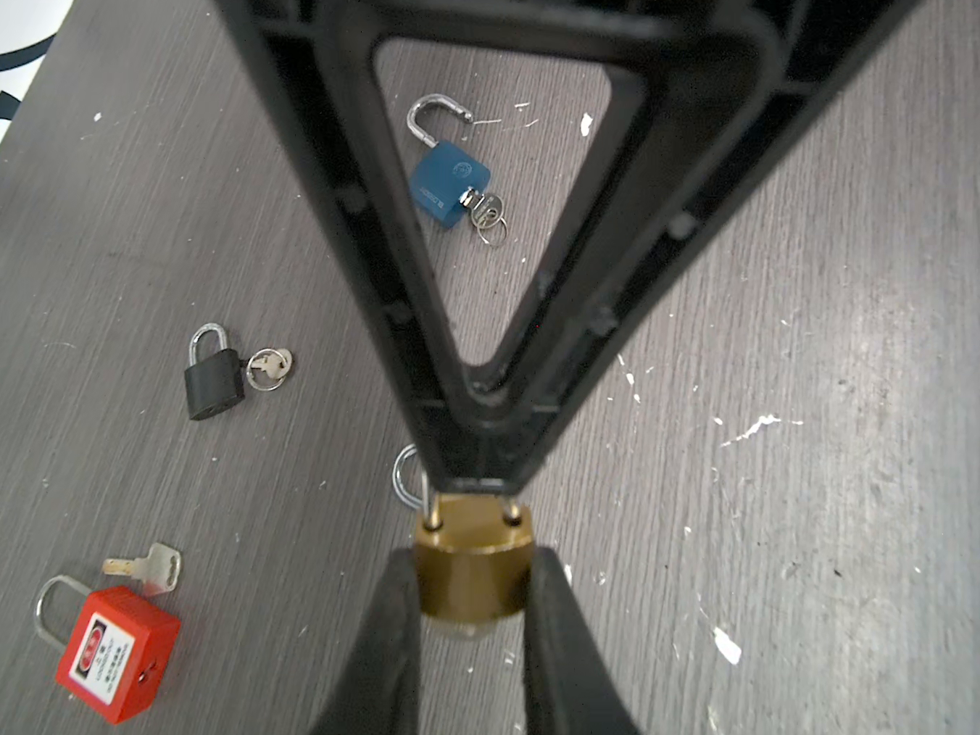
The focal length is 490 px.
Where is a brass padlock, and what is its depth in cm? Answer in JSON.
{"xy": [472, 541], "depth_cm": 8.6}
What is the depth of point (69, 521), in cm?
28.8
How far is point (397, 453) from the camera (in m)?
0.244
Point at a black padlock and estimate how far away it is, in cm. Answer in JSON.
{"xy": [216, 374], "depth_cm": 27.5}
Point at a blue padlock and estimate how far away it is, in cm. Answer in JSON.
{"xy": [448, 178], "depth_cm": 26.7}
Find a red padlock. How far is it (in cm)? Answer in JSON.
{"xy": [119, 646], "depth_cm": 23.4}
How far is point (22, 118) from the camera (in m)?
0.428
